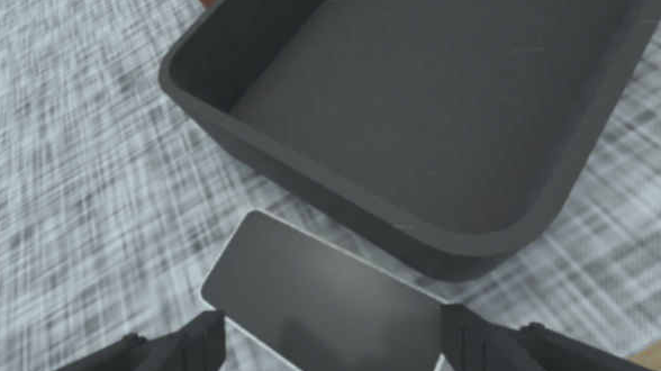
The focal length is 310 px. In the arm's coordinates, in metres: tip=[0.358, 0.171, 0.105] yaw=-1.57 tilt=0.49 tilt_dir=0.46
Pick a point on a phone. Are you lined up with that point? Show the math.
Phone: pixel (332, 318)
Spot straight below the gripper: (346, 331)
Offset right in the image ≈ -0.008 m
Offset up in the image ≈ 0.006 m
Image right, in the arm's axes = (cos(yaw), sin(yaw)) = (cos(-1.57), sin(-1.57)) = (0.001, -1.000)
Image up, in the arm's axes = (-sin(yaw), cos(yaw)) = (1.000, 0.001)
Move = offset right × image right + offset up × image up = -0.008 × (0.001, -1.000) + 0.006 × (1.000, 0.001) = (0.006, 0.008) m
Goal = tip + move = (0.358, 0.171) + (0.006, 0.008) = (0.364, 0.179) m
Distance to move = √(0.006² + 0.008²) = 0.010 m
Lined up (within 0.02 m)? 0.010 < 0.02, so yes
